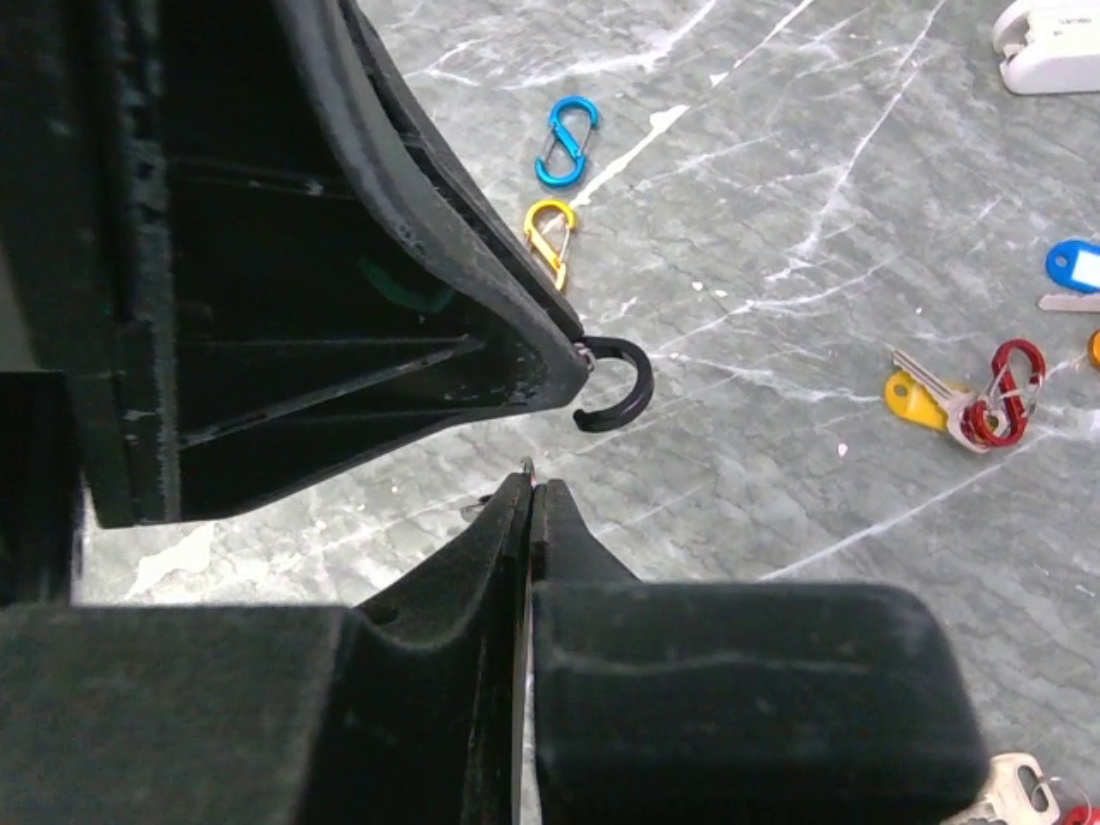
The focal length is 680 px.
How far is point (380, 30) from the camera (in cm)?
35.0
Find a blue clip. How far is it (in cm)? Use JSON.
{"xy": [559, 133], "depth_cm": 32.2}
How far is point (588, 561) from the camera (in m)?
0.094
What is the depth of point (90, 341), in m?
0.058
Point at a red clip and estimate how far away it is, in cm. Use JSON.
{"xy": [1002, 391], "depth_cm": 27.7}
